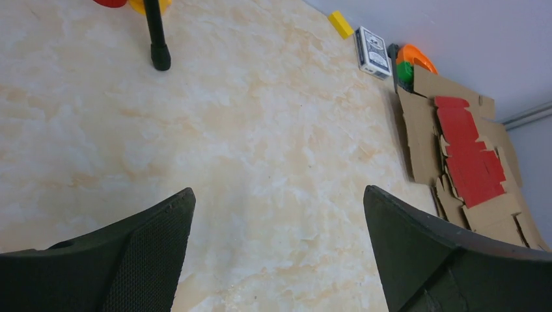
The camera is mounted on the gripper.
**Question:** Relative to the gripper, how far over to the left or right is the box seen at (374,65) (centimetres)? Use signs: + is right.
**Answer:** 16.7

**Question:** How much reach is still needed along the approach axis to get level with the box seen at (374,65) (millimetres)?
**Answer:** 365

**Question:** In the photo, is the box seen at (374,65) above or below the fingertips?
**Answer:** above

